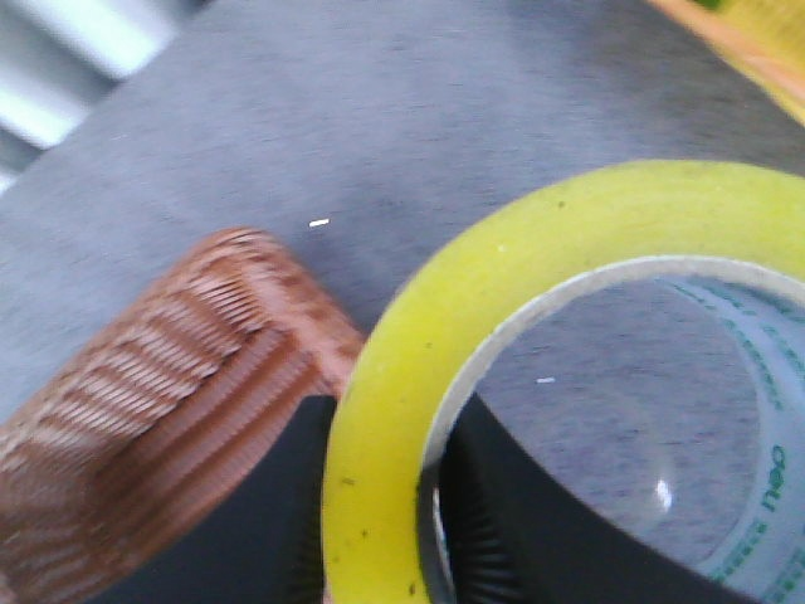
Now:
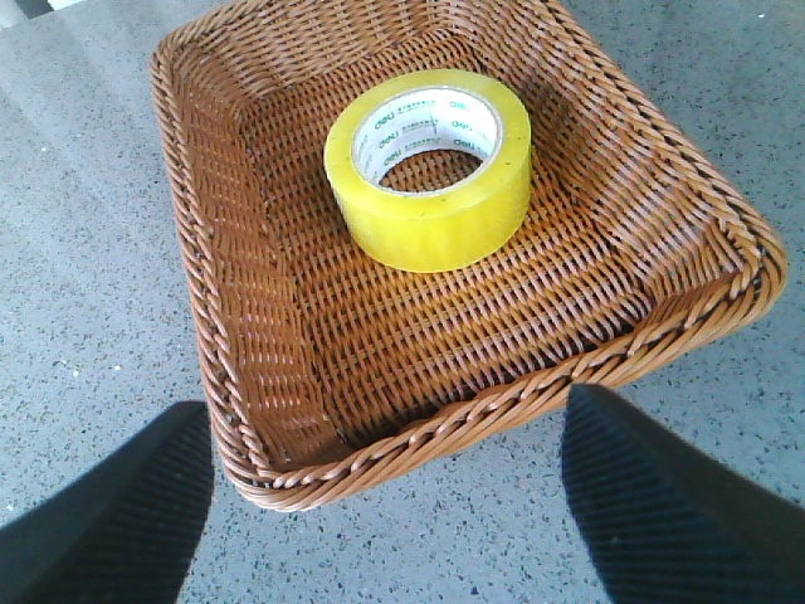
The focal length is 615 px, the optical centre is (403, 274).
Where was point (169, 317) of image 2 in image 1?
out of view
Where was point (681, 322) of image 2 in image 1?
out of view
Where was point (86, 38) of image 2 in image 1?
out of view
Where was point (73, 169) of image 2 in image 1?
out of view
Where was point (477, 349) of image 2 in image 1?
out of view
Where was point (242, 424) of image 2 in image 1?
out of view
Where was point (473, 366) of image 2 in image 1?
out of view
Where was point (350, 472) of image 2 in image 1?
out of view
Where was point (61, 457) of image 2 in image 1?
out of view
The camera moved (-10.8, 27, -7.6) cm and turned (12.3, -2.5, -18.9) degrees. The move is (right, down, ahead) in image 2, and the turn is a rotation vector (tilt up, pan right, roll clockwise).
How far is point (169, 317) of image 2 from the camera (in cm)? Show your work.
Match in image 1: out of view, so can't triangulate
Estimated depth: about 37.1 cm
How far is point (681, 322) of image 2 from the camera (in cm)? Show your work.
Match in image 1: out of view, so can't triangulate
Estimated depth: about 24.2 cm
